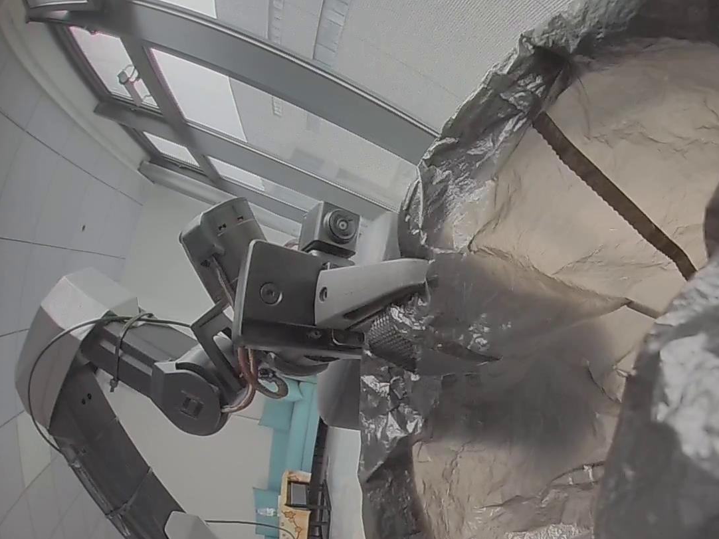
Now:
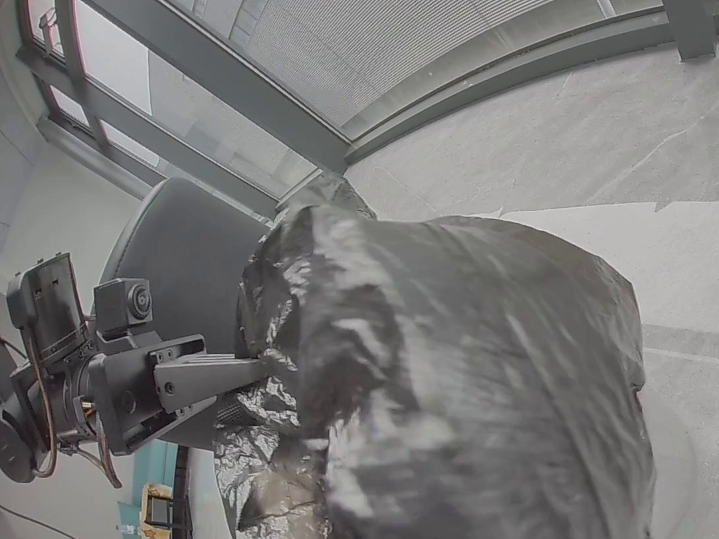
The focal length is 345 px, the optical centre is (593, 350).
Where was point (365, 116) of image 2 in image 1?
hidden
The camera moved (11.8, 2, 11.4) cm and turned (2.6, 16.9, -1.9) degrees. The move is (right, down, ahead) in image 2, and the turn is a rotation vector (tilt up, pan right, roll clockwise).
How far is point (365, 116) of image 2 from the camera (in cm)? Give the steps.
Match in image 1: hidden, so can't triangulate
Depth: about 99.0 cm
